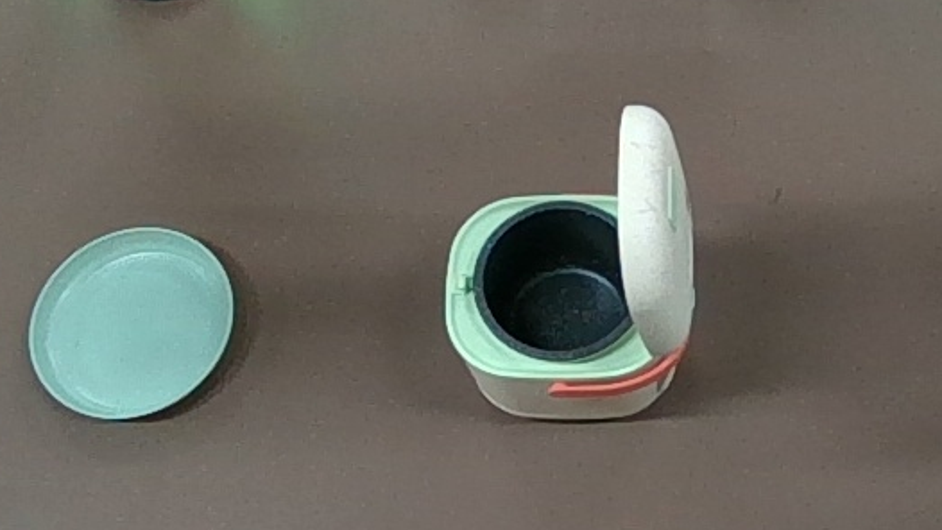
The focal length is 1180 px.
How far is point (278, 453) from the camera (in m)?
1.115
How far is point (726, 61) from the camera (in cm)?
124.5
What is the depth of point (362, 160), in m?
1.217
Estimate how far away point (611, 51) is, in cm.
125.0
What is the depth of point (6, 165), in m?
1.230
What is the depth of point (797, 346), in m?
1.136
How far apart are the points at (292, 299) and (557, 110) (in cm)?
33.4
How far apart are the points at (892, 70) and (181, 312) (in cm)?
76.8
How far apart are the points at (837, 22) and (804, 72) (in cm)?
7.5
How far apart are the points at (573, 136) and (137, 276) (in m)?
0.460
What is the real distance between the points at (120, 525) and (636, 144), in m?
0.629
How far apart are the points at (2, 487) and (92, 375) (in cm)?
13.0
